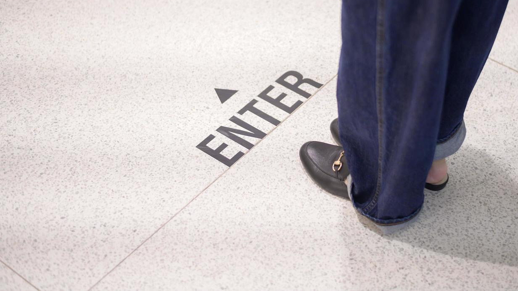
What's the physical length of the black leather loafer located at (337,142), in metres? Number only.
0.25
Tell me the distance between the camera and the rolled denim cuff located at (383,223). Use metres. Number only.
1.49
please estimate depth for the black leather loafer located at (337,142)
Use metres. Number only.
1.67
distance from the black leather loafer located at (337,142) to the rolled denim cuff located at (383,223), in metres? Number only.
0.23
